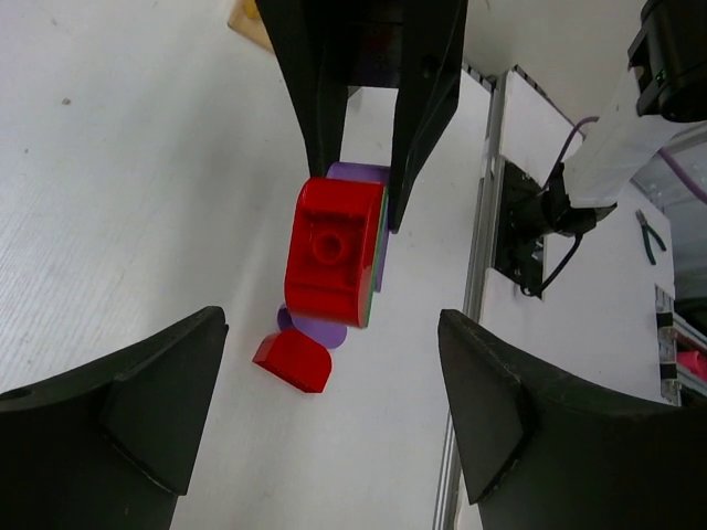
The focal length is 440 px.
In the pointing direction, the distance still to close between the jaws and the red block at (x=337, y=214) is 4.8 centimeters.
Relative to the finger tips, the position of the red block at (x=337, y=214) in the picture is higher.
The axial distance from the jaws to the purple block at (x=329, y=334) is 13.3 centimeters.
